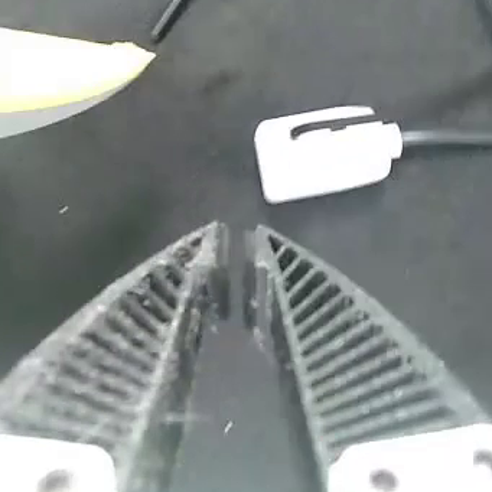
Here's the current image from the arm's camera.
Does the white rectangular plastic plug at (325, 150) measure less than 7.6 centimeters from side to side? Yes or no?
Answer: yes
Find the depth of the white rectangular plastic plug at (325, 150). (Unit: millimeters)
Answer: Depth: 248 millimeters.
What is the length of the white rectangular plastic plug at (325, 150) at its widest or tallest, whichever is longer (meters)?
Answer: 0.057 meters, roughly.
